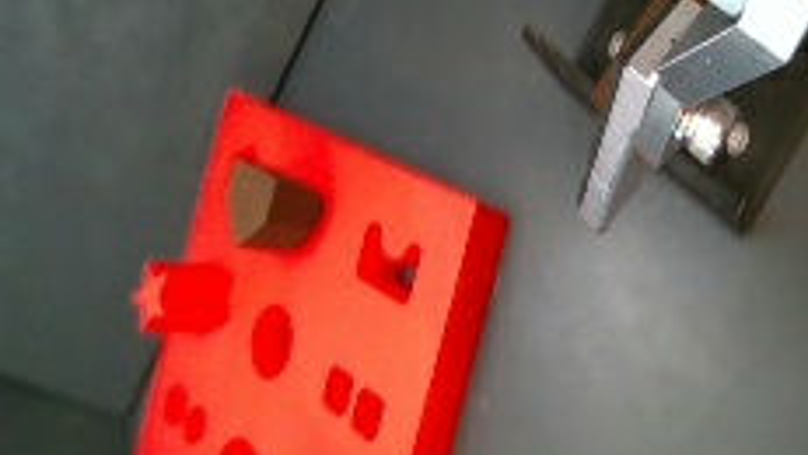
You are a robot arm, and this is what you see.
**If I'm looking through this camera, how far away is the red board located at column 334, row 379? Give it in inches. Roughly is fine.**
Around 14 in.

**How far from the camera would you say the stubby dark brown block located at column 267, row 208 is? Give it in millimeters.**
Around 320 mm.

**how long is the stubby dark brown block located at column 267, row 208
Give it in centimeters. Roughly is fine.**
Around 6 cm.

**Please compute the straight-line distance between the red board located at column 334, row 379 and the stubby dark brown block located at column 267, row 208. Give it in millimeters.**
Around 95 mm.

